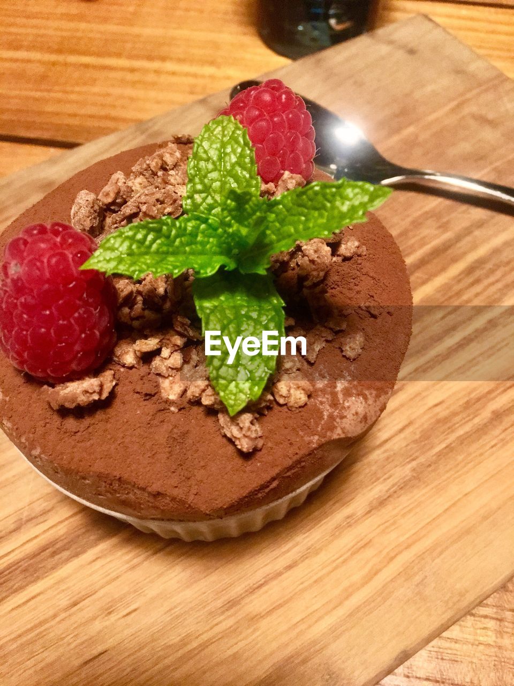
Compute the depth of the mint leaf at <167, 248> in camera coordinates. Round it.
The depth is 19 centimeters.
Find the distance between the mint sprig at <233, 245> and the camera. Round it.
I'd estimate 19 centimeters.
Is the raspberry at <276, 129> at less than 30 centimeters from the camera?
yes
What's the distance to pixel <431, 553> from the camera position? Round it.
Maybe 23 centimeters.
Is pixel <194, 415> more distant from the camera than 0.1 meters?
yes
